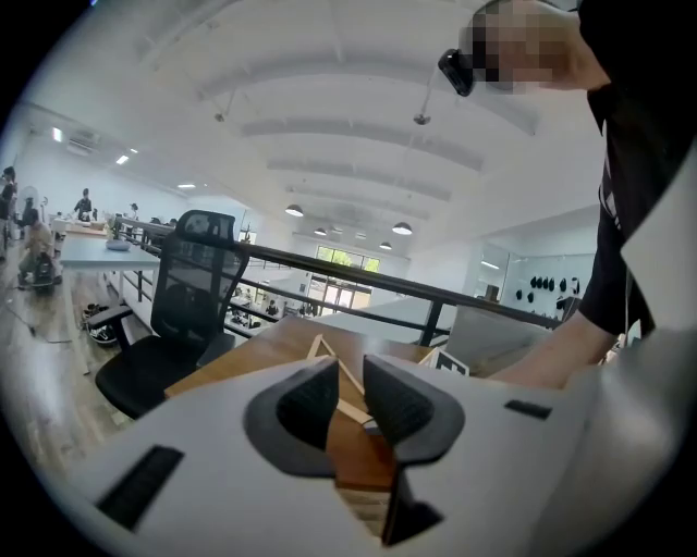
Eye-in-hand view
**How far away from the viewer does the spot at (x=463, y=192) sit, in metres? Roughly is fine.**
3.25 metres

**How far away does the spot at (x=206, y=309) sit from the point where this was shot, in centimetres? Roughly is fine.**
64 centimetres

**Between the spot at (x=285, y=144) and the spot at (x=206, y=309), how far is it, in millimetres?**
4508 millimetres

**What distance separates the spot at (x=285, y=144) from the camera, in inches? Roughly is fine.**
131 inches

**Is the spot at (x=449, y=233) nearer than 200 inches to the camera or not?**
yes

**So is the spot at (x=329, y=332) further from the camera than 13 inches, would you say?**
yes

